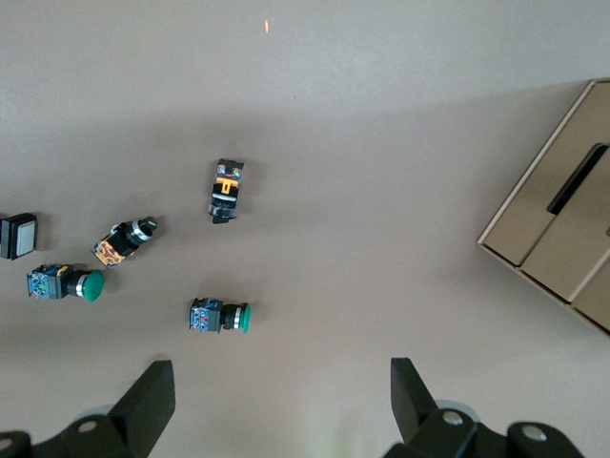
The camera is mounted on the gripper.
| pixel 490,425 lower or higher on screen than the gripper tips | lower |
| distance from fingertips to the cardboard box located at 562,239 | 36 cm |
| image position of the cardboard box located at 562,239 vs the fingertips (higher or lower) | higher |
